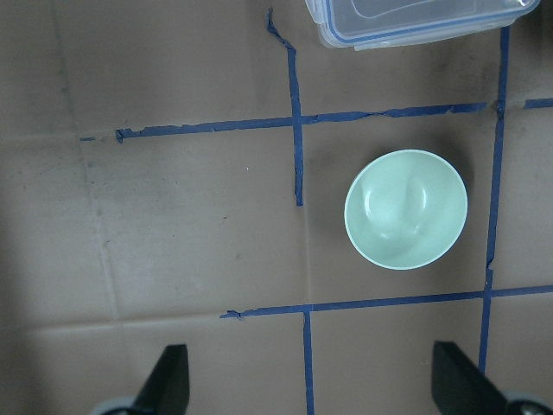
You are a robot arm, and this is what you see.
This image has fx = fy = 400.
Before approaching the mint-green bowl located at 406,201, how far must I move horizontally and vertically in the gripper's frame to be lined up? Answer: 14.3 centimeters right, 3.6 centimeters up
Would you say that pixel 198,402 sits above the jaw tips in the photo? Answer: no
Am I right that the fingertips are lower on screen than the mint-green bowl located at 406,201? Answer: yes
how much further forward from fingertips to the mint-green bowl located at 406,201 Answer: roughly 33.0 centimeters
